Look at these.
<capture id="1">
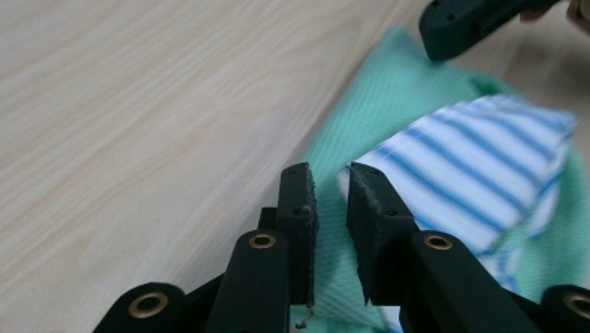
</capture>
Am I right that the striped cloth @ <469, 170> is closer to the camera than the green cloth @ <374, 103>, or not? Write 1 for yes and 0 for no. 1
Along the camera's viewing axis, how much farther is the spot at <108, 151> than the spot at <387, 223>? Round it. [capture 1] 9 centimetres
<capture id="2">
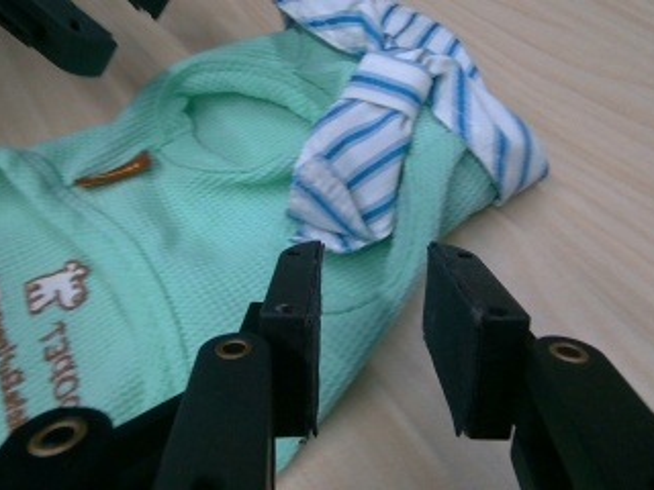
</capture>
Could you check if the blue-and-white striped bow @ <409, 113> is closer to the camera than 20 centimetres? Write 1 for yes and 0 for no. 1
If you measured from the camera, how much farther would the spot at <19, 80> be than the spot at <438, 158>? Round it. 9 centimetres
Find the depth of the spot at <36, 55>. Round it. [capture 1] 19 centimetres
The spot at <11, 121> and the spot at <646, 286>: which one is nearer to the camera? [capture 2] the spot at <646, 286>
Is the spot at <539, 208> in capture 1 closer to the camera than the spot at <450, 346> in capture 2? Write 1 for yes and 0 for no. 0
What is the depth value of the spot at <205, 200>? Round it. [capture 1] 16 centimetres
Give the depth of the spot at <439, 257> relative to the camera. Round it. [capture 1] 6 centimetres
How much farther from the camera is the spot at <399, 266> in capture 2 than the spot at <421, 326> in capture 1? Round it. 7 centimetres
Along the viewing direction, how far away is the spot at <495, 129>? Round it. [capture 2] 15 centimetres
